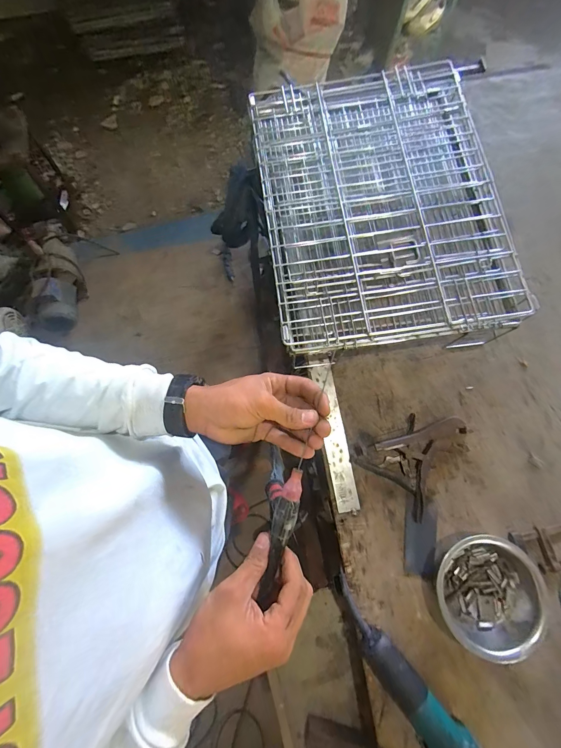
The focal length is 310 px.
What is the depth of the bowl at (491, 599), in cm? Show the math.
Edge pixels: (491, 535), (491, 662)
Actual size ≈ 23.0 cm
Apparent size = 662 − 535 = 127 px
Depth = focal length × actual size ÷ apparent size = 310 × 23.0 ÷ 127 = 56.1 cm
